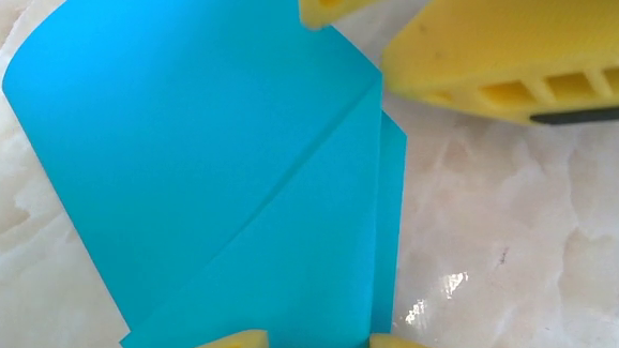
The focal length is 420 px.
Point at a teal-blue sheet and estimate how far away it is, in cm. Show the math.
Pixel: (216, 144)
Endpoints: (99, 269), (399, 129)
Span in the image = sqrt((399 - 99)^2 + (269 - 129)^2) = 331 px
True span: about 9.7 cm
Distance from the camera = focal length * true span / span in the image = 420 * 9.7 / 331 = 12.3 cm
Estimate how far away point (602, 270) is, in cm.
10.7
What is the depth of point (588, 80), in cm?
6.9
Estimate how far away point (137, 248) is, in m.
0.122
